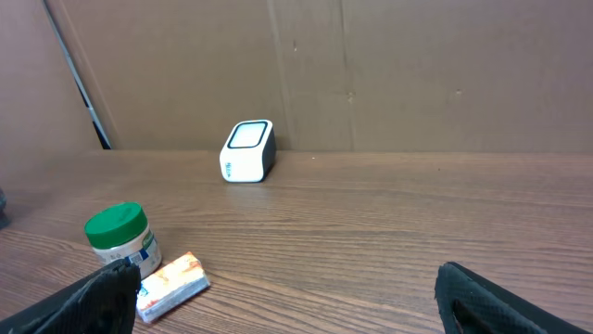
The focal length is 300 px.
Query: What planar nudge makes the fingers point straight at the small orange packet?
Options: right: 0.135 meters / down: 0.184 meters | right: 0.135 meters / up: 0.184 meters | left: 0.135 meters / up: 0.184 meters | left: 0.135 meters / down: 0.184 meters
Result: left: 0.135 meters / down: 0.184 meters
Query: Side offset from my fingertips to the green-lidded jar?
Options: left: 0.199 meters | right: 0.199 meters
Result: left: 0.199 meters
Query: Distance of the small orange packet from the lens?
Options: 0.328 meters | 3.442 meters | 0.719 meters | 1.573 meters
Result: 0.328 meters
